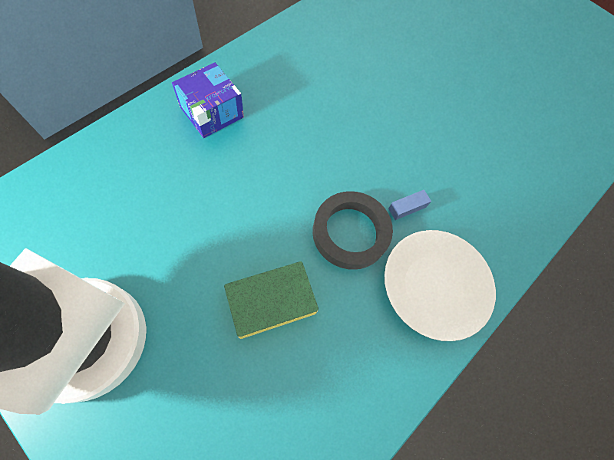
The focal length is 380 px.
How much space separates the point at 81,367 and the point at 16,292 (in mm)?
174

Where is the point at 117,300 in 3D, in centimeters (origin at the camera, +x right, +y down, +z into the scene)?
(-19.0, 7.0, 37.5)

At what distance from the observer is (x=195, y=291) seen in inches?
19.60

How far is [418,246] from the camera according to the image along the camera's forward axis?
0.534 metres

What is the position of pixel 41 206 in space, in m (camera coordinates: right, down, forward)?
(-0.371, -0.033, 0.526)

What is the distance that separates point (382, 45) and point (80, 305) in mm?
641

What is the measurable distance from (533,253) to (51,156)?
28.67 inches

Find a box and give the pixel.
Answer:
[209, 99]

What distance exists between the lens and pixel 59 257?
50.1 cm

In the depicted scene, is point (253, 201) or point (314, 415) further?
point (253, 201)

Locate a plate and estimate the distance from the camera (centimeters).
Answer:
(440, 285), 52.3 centimeters

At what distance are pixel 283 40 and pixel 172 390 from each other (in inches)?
23.46

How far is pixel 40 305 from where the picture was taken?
0.301 m

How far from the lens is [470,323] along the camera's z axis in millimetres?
494

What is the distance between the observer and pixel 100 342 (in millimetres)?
414

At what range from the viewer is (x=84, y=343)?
357 millimetres

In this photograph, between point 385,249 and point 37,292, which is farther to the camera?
point 385,249

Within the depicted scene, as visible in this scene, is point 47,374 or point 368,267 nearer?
point 47,374

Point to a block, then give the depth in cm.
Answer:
(409,205), 54.8 cm

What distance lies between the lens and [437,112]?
0.645m
